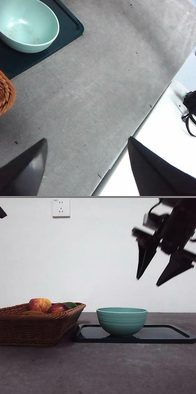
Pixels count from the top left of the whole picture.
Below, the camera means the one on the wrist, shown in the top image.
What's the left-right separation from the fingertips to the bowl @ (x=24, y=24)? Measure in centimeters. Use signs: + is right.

-13.7

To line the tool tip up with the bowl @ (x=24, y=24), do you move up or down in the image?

up

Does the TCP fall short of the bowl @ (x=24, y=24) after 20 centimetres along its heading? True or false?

True

